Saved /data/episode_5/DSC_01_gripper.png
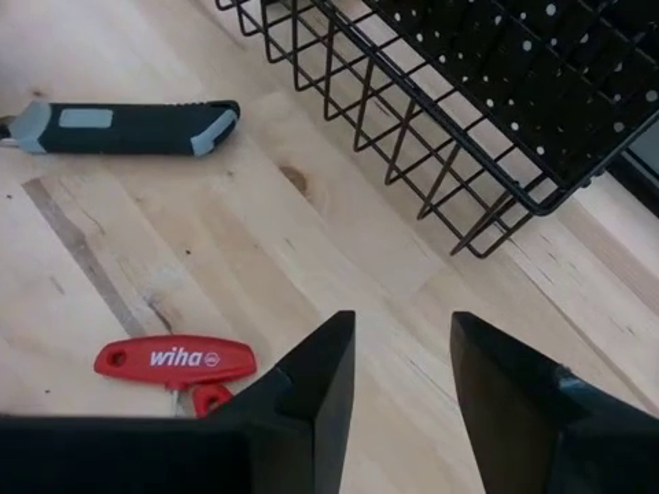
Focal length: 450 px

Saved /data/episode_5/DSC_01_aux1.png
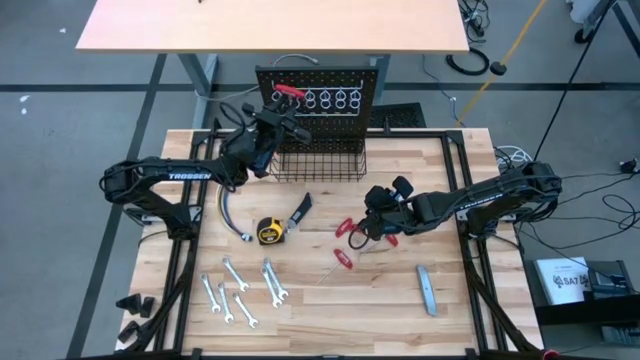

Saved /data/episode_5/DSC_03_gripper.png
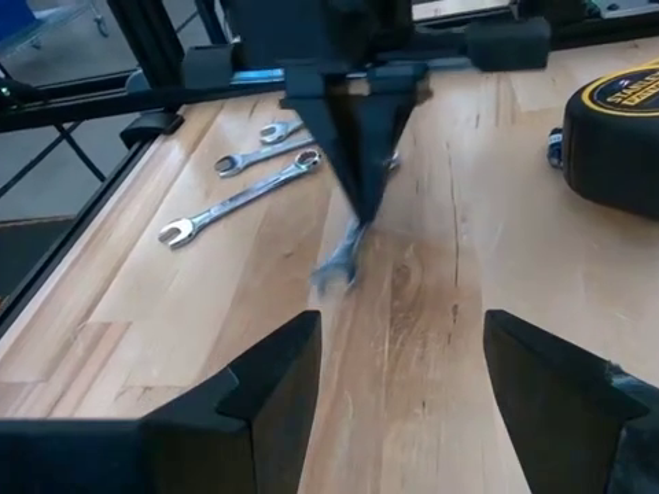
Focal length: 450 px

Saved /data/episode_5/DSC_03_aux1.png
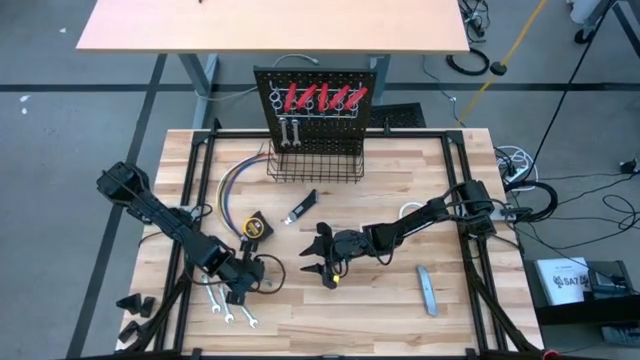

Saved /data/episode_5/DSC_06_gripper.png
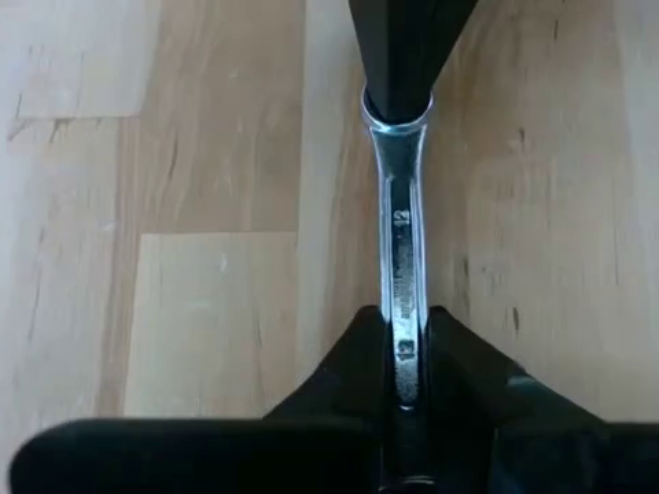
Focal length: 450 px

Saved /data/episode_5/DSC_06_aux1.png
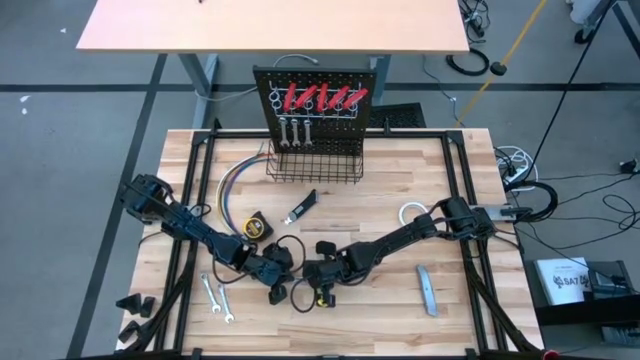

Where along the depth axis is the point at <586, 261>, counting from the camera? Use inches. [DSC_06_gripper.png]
~3.4 in.
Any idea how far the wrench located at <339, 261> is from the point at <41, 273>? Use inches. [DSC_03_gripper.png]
~8.1 in.
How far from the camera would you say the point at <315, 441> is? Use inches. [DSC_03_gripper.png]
~7.0 in.
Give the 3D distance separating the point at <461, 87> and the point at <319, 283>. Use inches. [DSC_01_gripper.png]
~7.1 in.
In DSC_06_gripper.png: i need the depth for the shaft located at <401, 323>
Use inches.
~3.2 in.
